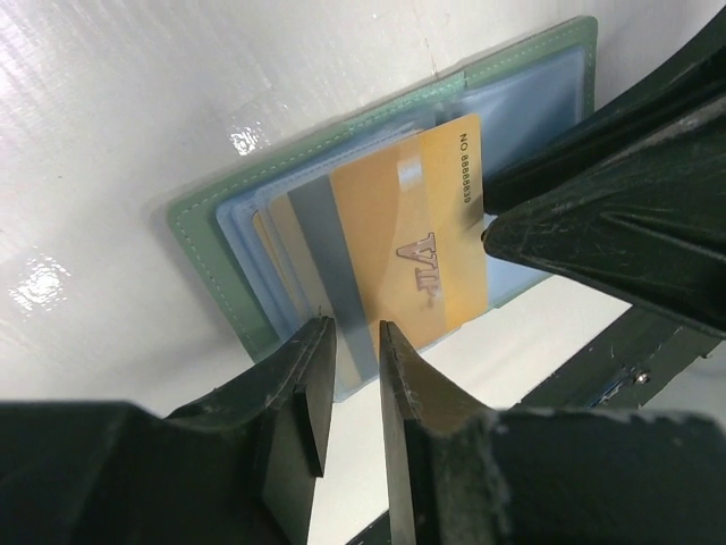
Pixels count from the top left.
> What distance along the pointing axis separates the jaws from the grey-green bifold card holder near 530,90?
Approximately 6.8cm
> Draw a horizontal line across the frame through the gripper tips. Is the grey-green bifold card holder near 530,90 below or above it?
Above
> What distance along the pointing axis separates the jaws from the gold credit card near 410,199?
Approximately 2.8cm
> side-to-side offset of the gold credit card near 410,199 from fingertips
Right: 1.8cm
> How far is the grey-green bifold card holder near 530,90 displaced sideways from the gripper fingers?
Right: 6.1cm
